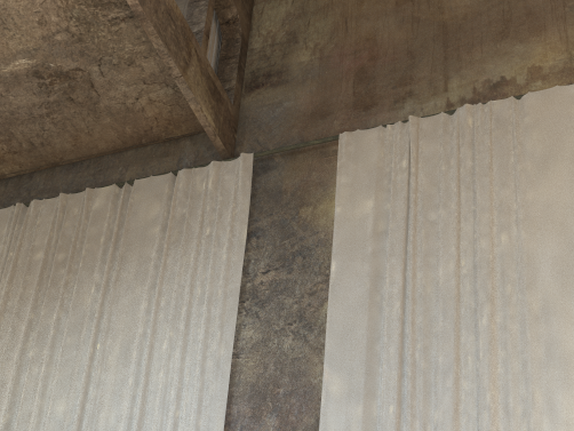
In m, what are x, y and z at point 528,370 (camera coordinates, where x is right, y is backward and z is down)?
(2.01, -8.32, 1.29)

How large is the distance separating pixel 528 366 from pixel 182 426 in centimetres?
320

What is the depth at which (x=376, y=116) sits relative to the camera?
11.1 m

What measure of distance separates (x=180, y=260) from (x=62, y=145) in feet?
8.86

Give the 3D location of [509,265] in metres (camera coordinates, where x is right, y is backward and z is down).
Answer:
(1.98, -9.09, 0.46)

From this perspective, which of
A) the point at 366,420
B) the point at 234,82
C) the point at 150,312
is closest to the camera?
the point at 366,420

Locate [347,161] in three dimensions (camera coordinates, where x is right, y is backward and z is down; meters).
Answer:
(0.62, -10.60, -0.54)

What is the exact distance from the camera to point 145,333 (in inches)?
399

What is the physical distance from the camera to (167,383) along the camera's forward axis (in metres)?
9.61

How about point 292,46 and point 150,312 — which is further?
point 292,46

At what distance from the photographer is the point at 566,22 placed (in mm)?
10956

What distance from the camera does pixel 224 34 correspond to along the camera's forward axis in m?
12.6

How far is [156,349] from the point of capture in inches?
393

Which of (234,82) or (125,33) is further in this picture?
(234,82)

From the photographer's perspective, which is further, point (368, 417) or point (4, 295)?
point (4, 295)

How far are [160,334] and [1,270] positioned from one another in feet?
8.37

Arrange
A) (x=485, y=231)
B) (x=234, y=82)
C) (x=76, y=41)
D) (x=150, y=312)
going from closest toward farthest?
(x=485, y=231)
(x=150, y=312)
(x=76, y=41)
(x=234, y=82)

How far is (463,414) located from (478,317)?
94 centimetres

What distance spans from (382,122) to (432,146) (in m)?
0.89

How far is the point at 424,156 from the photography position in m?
10.3

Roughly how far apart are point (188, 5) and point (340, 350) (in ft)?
15.5

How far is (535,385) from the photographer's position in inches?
324

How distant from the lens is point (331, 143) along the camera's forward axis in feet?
36.5
